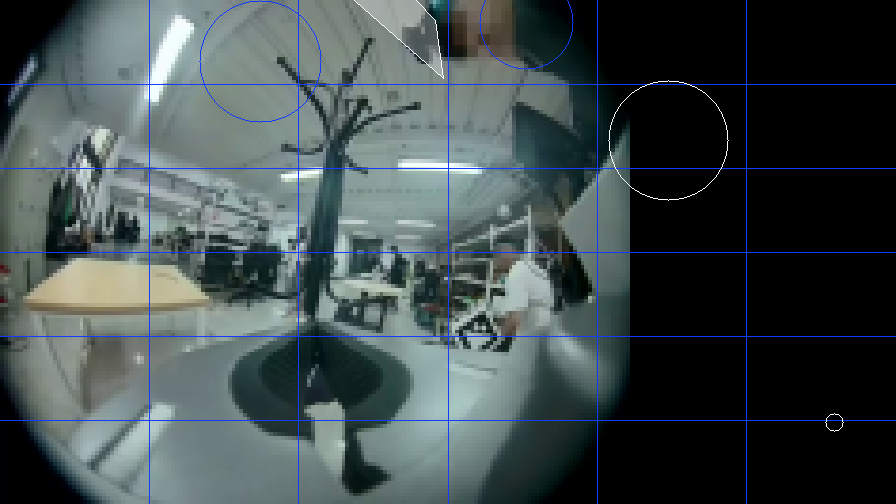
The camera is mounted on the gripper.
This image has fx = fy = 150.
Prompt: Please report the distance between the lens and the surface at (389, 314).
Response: 9.7 ft

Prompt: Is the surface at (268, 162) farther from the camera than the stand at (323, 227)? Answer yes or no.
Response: yes

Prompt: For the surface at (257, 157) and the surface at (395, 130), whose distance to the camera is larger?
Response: the surface at (257, 157)

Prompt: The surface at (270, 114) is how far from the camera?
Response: 5.2 ft

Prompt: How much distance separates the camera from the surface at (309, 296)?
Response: 0.9 ft

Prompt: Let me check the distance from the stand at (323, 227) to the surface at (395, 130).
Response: 7.4 ft

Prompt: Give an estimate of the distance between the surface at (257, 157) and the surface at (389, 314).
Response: 14.5 ft

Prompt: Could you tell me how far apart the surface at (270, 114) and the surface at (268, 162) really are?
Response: 3.7 ft

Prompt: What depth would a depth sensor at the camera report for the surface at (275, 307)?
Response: 8.5 ft

